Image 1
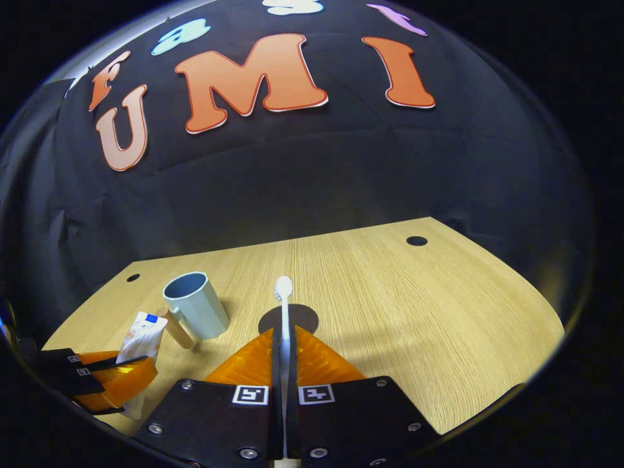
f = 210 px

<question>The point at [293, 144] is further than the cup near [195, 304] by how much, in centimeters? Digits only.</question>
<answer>23.5</answer>
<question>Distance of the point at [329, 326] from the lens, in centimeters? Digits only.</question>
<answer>24.0</answer>
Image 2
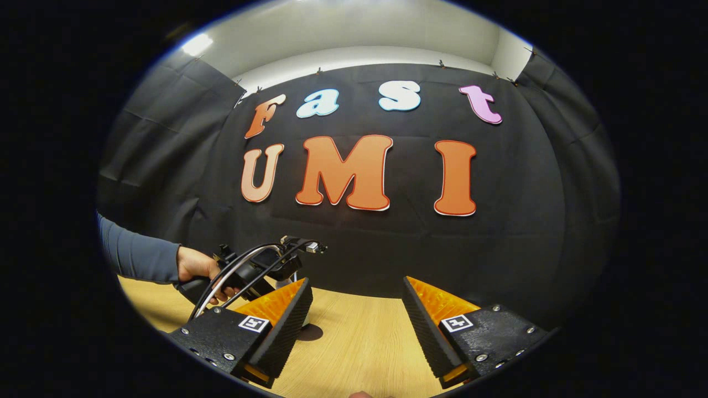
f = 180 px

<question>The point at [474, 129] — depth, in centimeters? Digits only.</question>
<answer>48.6</answer>
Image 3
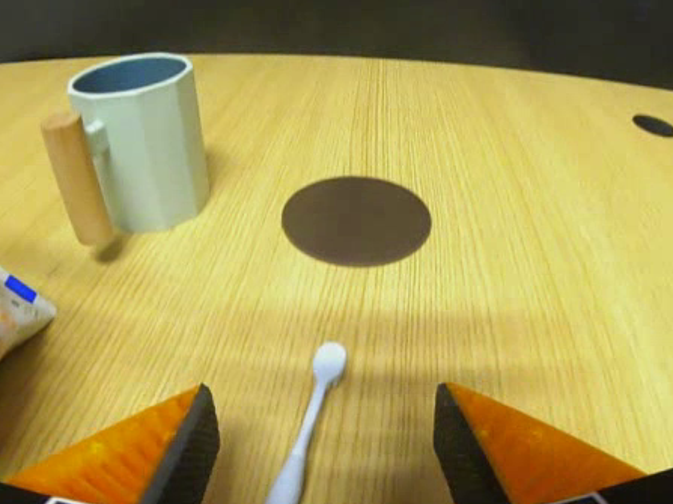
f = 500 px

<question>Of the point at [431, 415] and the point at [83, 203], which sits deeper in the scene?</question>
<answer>point at [83, 203]</answer>
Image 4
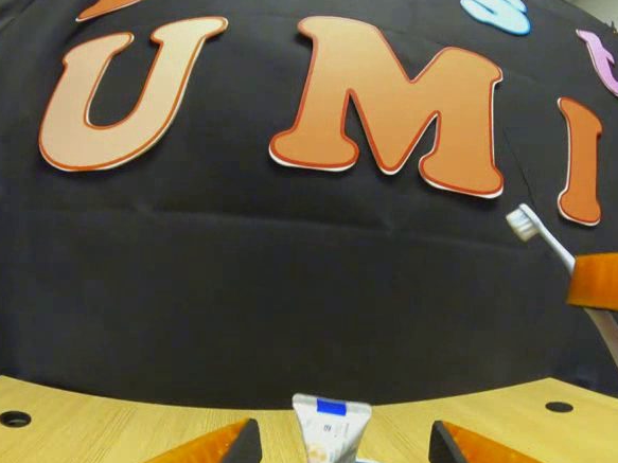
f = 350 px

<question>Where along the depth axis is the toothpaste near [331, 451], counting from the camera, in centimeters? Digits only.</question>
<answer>14.8</answer>
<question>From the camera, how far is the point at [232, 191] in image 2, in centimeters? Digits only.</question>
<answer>81.2</answer>
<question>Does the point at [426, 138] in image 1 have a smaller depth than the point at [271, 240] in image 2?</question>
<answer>Yes.</answer>
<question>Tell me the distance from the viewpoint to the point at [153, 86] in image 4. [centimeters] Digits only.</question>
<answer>44.1</answer>
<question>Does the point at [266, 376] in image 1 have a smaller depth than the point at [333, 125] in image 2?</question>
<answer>Yes.</answer>
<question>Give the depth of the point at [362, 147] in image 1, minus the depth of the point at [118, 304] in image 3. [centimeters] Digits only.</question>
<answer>22.5</answer>
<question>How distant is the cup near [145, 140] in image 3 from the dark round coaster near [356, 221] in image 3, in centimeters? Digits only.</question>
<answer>12.1</answer>
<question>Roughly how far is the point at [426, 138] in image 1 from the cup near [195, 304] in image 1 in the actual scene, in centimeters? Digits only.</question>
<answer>60.2</answer>
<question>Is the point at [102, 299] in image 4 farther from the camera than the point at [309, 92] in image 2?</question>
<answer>No.</answer>
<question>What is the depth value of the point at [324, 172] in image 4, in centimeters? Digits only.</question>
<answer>47.2</answer>
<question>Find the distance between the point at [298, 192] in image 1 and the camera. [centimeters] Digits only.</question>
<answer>49.9</answer>
